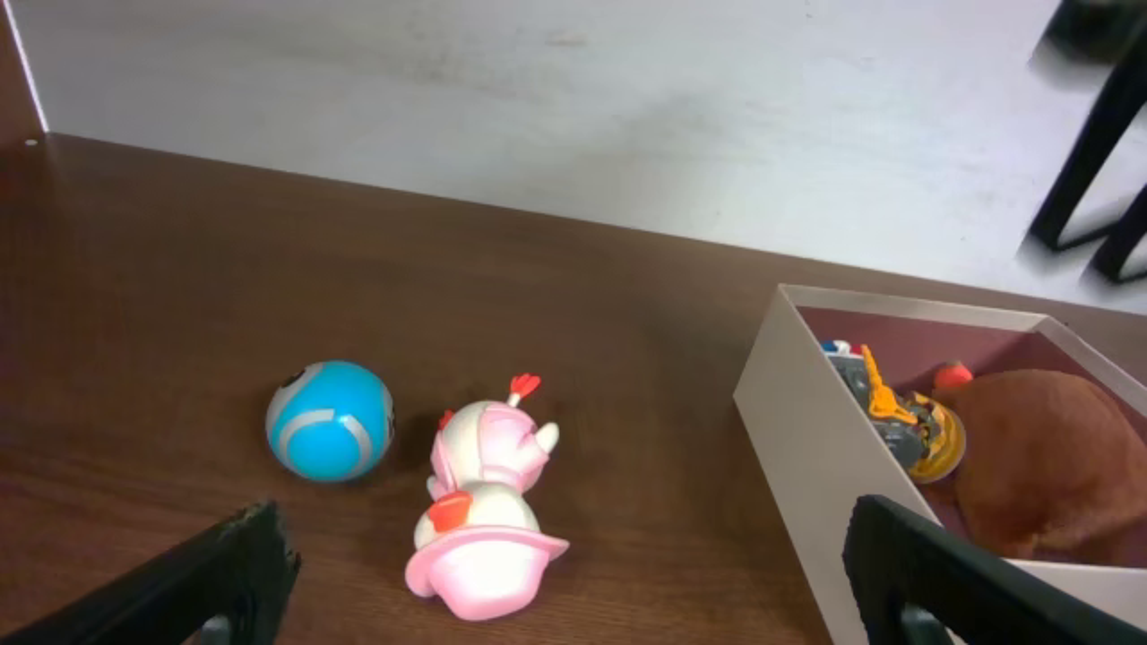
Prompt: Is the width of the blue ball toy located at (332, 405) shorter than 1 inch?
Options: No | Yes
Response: No

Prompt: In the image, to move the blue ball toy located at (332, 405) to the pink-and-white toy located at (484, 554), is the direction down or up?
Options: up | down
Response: down

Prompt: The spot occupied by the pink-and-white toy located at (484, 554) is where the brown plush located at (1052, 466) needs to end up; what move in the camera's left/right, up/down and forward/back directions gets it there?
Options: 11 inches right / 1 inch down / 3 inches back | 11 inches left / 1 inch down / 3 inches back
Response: 11 inches left / 1 inch down / 3 inches back

